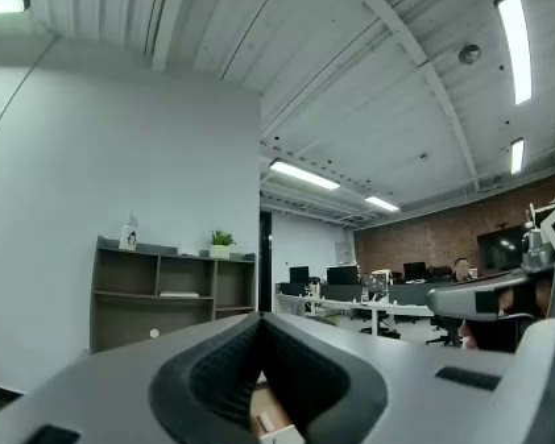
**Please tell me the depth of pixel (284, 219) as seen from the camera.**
approximately 4.87m

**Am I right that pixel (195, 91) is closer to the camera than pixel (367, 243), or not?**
yep

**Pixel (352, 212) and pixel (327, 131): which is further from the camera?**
pixel (352, 212)

